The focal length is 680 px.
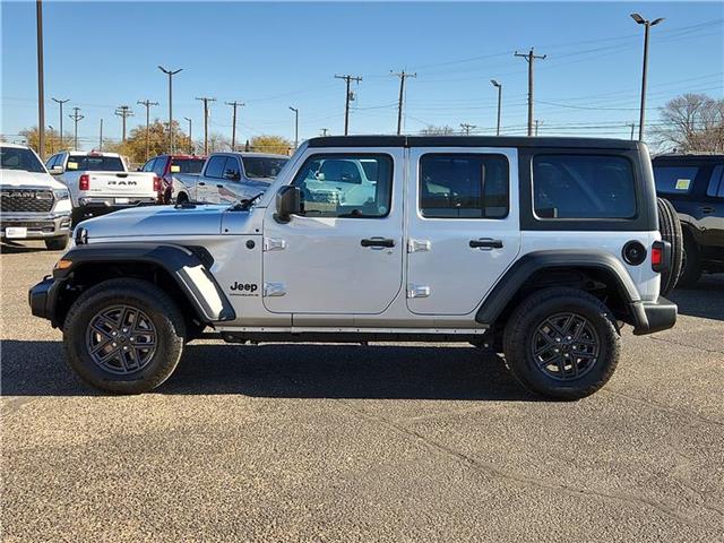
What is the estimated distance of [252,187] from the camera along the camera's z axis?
13.1 m

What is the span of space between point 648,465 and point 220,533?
2.43 m

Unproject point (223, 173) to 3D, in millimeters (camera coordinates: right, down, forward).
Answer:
(-2871, -2027, 14086)

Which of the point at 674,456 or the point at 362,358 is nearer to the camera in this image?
the point at 674,456

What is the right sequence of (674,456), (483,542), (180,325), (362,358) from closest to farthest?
(483,542) → (674,456) → (180,325) → (362,358)

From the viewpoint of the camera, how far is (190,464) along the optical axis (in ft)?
12.4

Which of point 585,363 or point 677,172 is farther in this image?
point 677,172

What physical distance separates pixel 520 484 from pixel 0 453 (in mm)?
2919

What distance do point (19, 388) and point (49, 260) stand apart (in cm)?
718

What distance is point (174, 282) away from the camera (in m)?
5.02

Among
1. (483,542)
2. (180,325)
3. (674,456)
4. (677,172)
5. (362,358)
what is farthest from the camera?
(677,172)

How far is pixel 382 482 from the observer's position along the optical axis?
3.60 metres

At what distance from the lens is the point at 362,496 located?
3.44 meters

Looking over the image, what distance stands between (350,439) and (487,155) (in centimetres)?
227

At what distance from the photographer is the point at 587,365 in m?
4.97

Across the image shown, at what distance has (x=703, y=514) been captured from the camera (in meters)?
3.33

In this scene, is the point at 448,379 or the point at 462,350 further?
the point at 462,350

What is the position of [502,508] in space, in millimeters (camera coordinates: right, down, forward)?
(692, 1164, 3340)

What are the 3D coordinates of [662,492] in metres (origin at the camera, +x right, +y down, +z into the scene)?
(1.57, 1.16, 3.56)

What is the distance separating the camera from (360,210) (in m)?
4.95

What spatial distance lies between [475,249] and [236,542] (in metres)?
2.71

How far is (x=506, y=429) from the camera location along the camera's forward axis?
441 cm

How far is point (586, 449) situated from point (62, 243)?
11.4 meters
